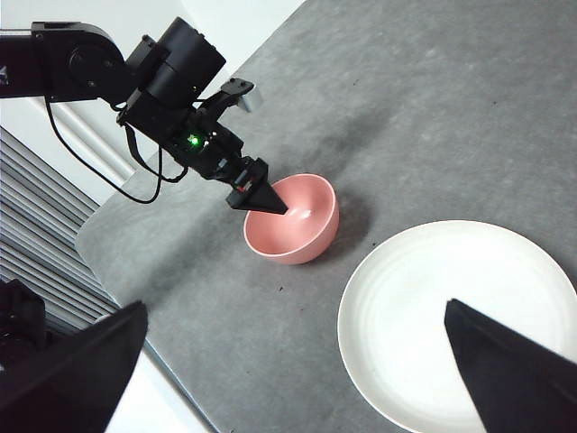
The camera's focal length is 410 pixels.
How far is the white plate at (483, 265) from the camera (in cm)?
35.7
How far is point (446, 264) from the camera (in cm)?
40.0
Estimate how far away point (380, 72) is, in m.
0.66
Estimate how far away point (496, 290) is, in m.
0.37
